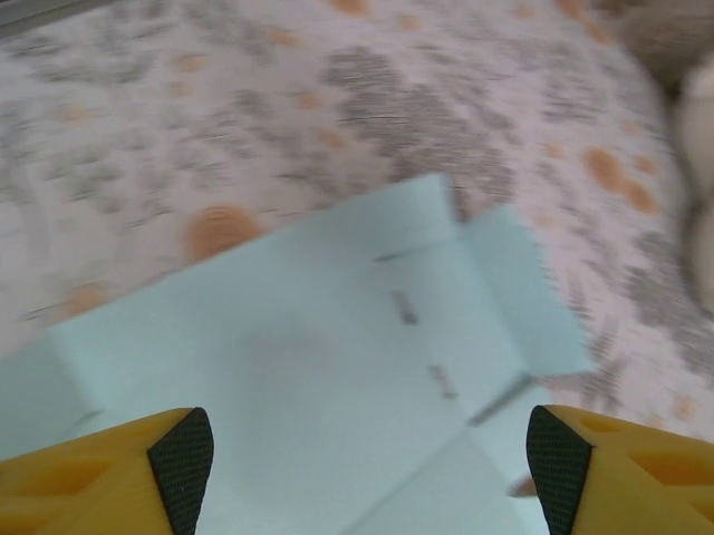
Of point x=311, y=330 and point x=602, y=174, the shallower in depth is point x=311, y=330.
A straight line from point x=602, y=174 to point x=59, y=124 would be 14.6 inches long.
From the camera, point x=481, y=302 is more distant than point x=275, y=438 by 2.4 inches.
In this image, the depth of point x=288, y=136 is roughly 9.9 inches.
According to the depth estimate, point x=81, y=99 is 8.4 inches from the camera.
